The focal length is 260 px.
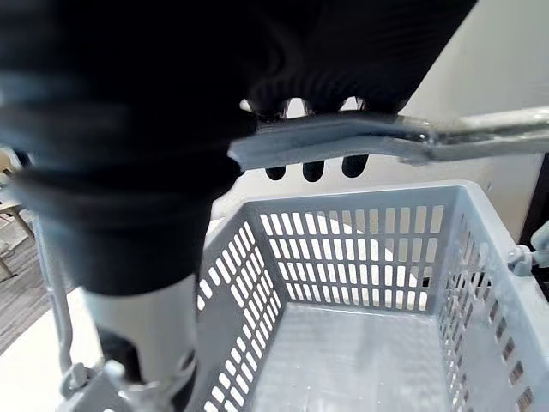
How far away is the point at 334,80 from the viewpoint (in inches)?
3.00

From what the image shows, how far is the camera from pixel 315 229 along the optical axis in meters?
0.321

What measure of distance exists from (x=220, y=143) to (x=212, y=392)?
0.263 m

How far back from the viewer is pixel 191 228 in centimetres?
6.2

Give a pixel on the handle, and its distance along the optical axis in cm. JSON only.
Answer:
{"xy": [343, 137], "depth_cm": 8.5}

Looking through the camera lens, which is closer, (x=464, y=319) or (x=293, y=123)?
(x=293, y=123)

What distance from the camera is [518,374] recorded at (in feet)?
0.384

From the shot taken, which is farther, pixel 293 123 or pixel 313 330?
pixel 313 330

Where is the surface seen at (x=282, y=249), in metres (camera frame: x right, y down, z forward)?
(0.020, 0.044, 0.346)

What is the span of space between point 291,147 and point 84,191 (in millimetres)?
61

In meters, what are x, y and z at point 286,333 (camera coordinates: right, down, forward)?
(0.026, 0.154, 0.341)

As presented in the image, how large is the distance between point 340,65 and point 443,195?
0.222 m

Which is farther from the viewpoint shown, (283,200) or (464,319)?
(283,200)

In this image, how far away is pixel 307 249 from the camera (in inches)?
12.92

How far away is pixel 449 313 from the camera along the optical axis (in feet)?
0.820

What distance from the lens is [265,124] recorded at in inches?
3.45

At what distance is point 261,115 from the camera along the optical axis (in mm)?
96

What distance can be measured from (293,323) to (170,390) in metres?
0.298
